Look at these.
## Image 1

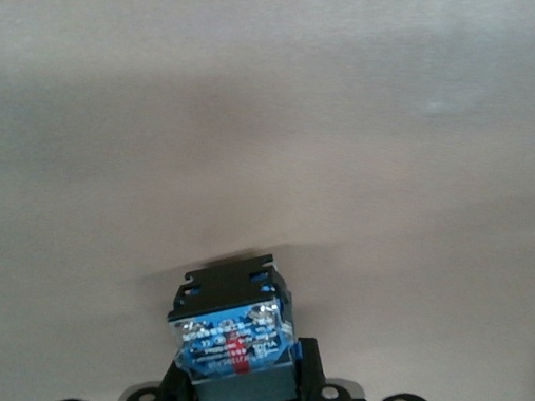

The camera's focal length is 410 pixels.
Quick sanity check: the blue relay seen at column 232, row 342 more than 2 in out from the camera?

yes

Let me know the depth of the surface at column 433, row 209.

roughly 6.1 in

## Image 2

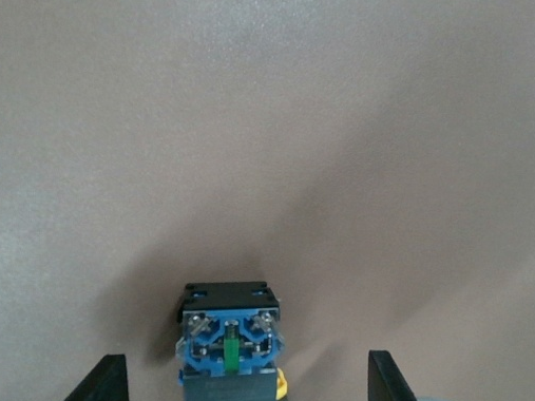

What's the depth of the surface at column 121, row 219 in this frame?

roughly 6.0 in

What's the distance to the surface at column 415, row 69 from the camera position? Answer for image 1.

roughly 5.4 in

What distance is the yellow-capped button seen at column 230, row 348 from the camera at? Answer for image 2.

roughly 5.4 in

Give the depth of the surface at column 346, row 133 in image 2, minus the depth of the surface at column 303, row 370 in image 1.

1.2 in

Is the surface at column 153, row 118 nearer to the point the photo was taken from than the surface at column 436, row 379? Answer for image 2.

yes

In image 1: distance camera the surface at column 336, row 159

roughly 5.7 in

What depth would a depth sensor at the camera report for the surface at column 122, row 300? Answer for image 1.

roughly 6.0 in

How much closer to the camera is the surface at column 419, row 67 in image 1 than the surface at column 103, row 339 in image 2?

0.8 in

